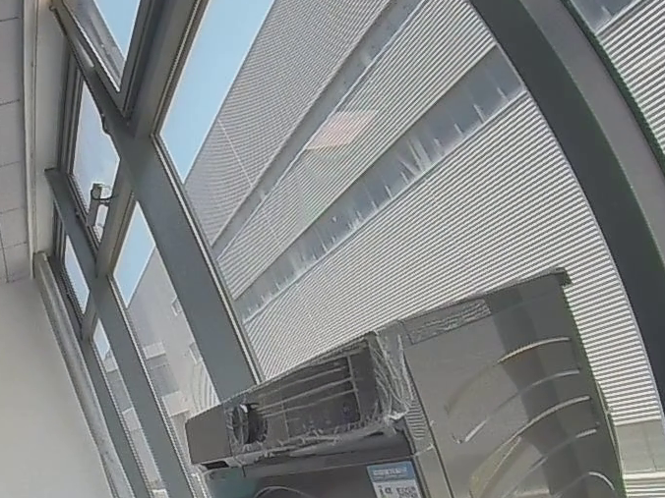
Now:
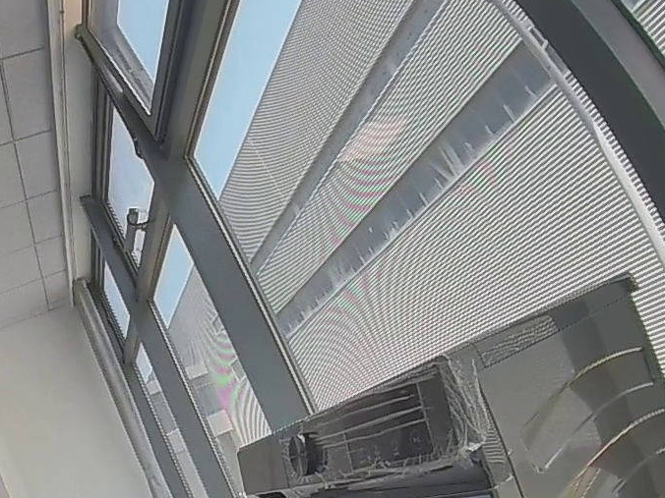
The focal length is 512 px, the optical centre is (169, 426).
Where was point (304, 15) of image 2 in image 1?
[276, 4]
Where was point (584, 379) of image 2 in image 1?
[513, 361]
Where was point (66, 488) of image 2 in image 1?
[19, 462]
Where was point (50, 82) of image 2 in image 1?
[22, 52]
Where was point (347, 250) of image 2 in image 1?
[310, 238]
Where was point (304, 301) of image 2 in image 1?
[264, 285]
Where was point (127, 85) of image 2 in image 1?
[98, 60]
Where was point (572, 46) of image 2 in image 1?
[527, 59]
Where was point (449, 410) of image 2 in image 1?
[375, 381]
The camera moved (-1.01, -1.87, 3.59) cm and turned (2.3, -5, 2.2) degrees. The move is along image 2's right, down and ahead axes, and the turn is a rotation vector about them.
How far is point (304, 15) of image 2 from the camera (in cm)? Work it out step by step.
Match in image 1: (276, 4)
Lens distortion: too large to triangulate
Depth ≈ 104.3 cm
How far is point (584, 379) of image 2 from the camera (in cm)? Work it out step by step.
Match in image 1: (513, 361)
Lens distortion: too large to triangulate
Depth ≈ 45.7 cm
